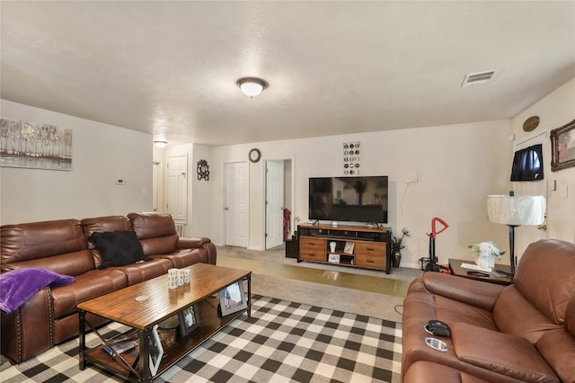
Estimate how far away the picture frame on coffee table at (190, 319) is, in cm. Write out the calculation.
Opposite edges: (188, 307), (188, 334)
Actual size: about 21.5 cm
Apparent size = 334 - 307 = 27 px
Focal length: about 260 px
Distance from the camera = focal length * actual size / apparent size = 260 * 21.5 / 27 = 207.0 cm
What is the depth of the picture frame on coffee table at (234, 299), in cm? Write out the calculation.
Opposite edges: (229, 285), (234, 313)
Actual size: about 26.0 cm
Apparent size = sqrt((234 - 229)^2 + (313 - 285)^2) = 28 px
Distance from the camera = focal length * actual size / apparent size = 260 * 26.0 / 28 = 241.4 cm
